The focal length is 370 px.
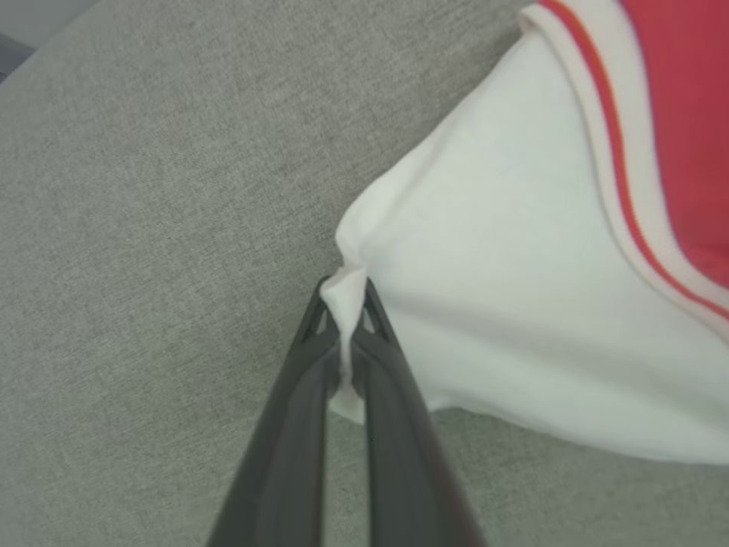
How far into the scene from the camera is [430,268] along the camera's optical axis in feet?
0.36

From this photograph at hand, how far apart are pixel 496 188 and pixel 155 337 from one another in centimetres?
12.5

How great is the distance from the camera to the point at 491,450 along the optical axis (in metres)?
0.12

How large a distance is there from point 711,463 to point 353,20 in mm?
165

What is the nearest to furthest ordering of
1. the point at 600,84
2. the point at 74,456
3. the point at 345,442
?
the point at 600,84
the point at 345,442
the point at 74,456

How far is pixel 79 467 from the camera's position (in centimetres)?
14.4

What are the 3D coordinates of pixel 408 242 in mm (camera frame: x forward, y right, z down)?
(110, 13, -9)

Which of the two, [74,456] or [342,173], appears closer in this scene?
[342,173]

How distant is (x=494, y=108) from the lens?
105mm

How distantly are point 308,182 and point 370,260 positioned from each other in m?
0.03

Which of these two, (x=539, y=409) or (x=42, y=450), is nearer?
(x=539, y=409)

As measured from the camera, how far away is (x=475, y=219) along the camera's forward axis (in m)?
0.11

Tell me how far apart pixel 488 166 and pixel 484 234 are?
1.9cm

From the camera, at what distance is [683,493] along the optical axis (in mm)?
112

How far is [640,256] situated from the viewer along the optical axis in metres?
0.10

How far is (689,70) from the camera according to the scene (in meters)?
0.10

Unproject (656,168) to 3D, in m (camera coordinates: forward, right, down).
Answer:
(0.101, 0.077, -0.028)

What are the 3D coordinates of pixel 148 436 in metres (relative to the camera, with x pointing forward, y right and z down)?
(0.134, -0.082, 0.062)

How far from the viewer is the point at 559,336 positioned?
11.0cm

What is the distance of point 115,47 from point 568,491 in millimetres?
217

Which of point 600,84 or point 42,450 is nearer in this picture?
point 600,84

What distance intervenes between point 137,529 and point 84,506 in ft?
0.09

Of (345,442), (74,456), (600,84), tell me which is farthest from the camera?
(74,456)
